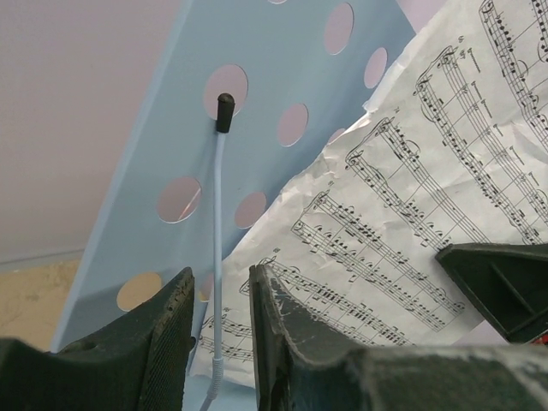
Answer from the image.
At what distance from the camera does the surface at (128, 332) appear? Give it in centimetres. 7.8
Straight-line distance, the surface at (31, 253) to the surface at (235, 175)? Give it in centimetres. 77.3
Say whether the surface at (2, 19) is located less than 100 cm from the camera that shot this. yes
